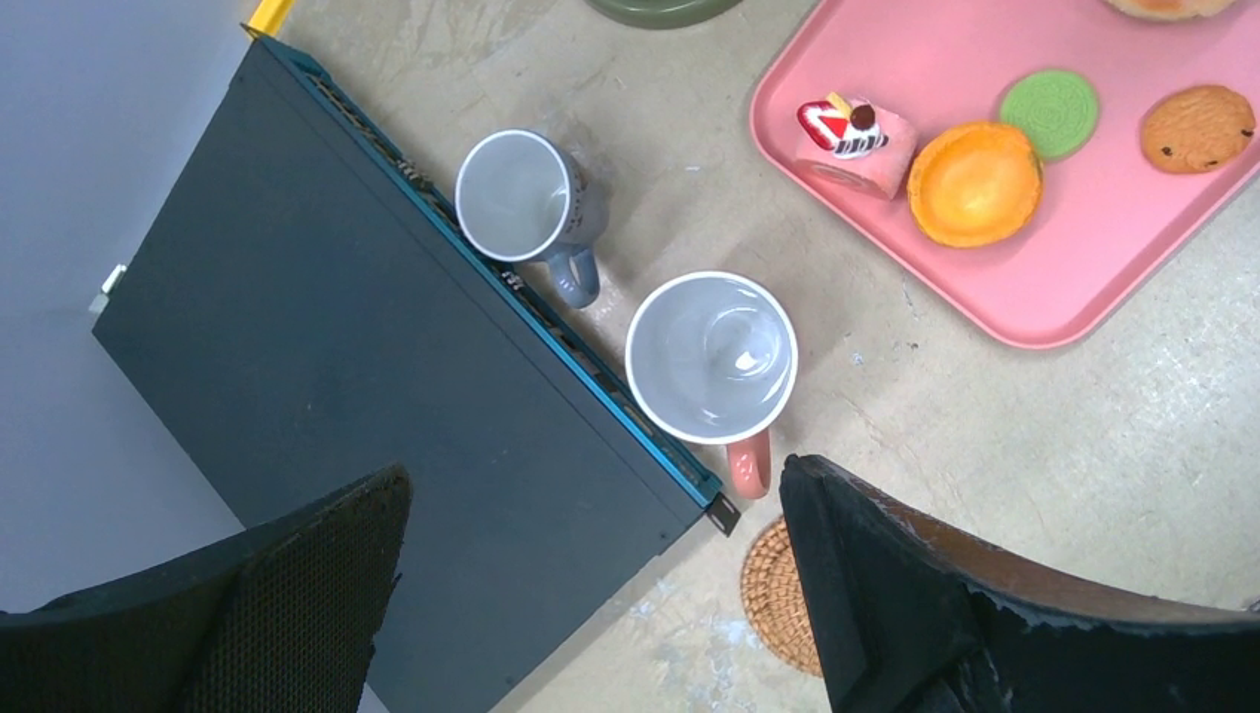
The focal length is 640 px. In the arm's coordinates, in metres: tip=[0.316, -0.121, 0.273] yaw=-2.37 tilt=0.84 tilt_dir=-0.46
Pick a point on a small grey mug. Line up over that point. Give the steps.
Small grey mug: pixel (531, 208)
Spot straight below the gripper: (742, 397)
Error right in the image ≈ -0.118 m
Error up in the image ≈ 0.098 m
Image right, in the arm's axes = (cos(yaw), sin(yaw)) = (cos(-2.37), sin(-2.37)) = (-0.717, -0.697)
Image up, in the arm's axes = (-sin(yaw), cos(yaw)) = (0.697, -0.717)
Move = error right * image right + error up * image up = -0.118 * (-0.717, -0.697) + 0.098 * (0.697, -0.717) = (0.153, 0.012) m
New position = tip + move = (0.316, -0.121) + (0.153, 0.012) = (0.469, -0.109) m
Distance to move = sqrt(0.153^2 + 0.012^2) = 0.153 m
Lined up before moving (within 0.02 m)? 0.153 >= 0.02, so no
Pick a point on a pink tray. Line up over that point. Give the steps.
Pink tray: pixel (924, 55)
Spot straight below the gripper: (742, 397)
Error right in the image ≈ 0.082 m
Error up in the image ≈ 0.184 m
Image right, in the arm's axes = (cos(yaw), sin(yaw)) = (cos(-2.37), sin(-2.37)) = (-0.717, -0.697)
Image up, in the arm's axes = (-sin(yaw), cos(yaw)) = (0.697, -0.717)
Move = error right * image right + error up * image up = 0.082 * (-0.717, -0.697) + 0.184 * (0.697, -0.717) = (0.069, -0.189) m
New position = tip + move = (0.316, -0.121) + (0.069, -0.189) = (0.385, -0.310) m
Distance to move = sqrt(0.069^2 + (-0.189)^2) = 0.201 m
Lined up before moving (within 0.02 m)? 0.201 >= 0.02, so no
